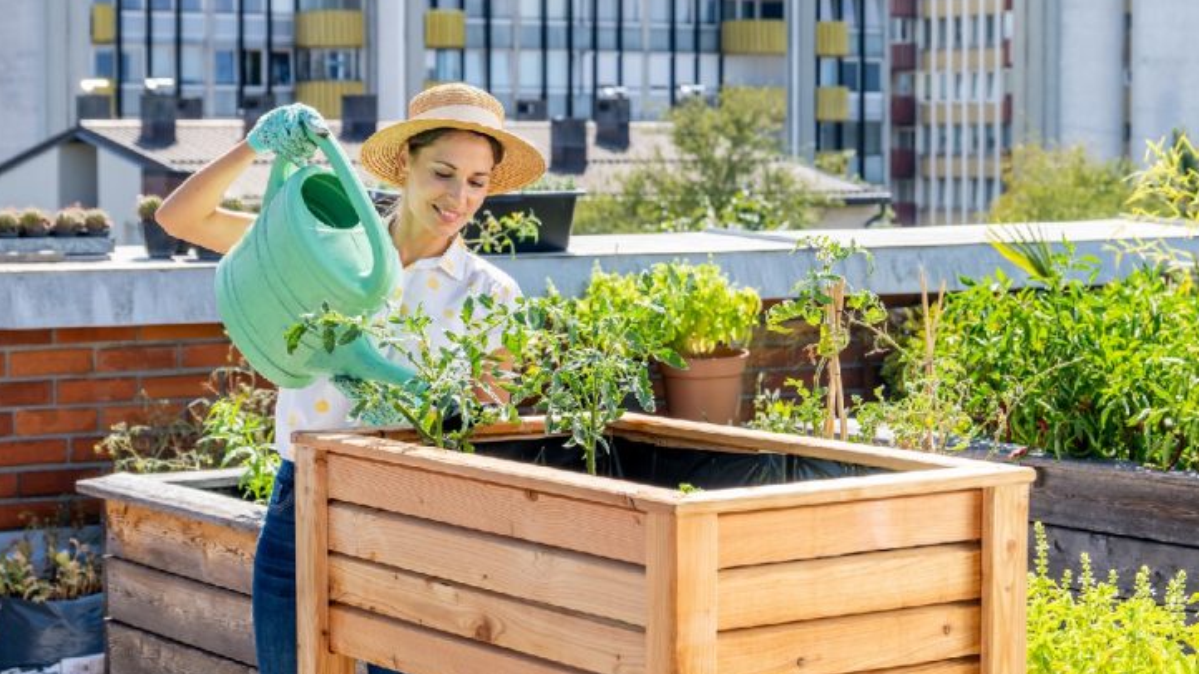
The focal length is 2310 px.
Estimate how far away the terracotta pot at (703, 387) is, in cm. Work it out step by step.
Endpoints: (658, 368), (747, 368)
Real size: about 25.5 cm
Apparent size = 747 - 658 = 89 px
Depth = focal length * real size / apparent size = 2310 * 25.5 / 89 = 661.9 cm
